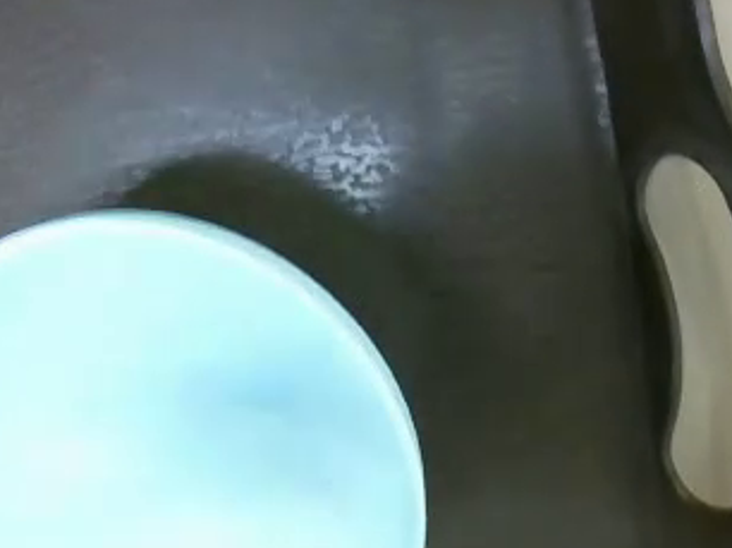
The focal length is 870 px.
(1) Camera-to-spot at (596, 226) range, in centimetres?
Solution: 19.4cm
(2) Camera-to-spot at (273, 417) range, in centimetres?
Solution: 15.8cm
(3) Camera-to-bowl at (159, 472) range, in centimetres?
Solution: 16.6cm
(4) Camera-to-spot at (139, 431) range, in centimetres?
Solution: 16.4cm
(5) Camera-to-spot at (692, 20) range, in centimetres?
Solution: 16.0cm
